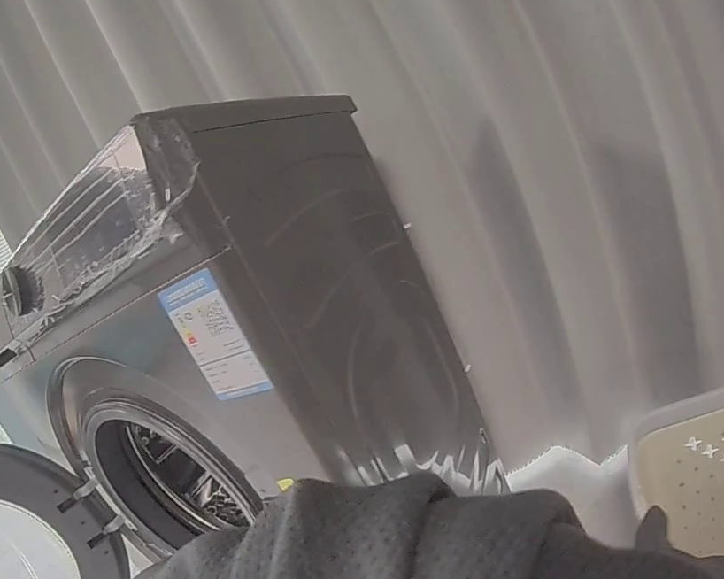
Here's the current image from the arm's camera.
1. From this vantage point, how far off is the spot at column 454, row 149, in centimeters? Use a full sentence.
From the lens, the spot at column 454, row 149 is about 82.6 centimeters away.
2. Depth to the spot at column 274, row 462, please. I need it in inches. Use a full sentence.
From the viewpoint of this photo, the spot at column 274, row 462 is 15.5 inches away.
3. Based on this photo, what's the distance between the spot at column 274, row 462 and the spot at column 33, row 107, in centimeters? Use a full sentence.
The distance separating the spot at column 274, row 462 and the spot at column 33, row 107 is roughly 121.9 centimeters.
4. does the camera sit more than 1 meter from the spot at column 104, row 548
no
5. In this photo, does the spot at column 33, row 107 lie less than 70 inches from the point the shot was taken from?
yes
